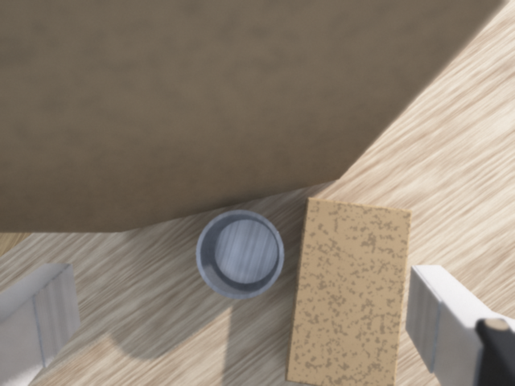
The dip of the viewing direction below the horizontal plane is 83°.
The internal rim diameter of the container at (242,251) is 3 centimeters.
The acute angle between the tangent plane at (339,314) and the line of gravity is 90°.
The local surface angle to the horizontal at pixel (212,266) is 85°.
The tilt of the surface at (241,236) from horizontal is 0°.
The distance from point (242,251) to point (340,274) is 4 centimeters.
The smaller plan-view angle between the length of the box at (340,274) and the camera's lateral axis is 82°.
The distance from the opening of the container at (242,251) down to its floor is 2 centimeters.
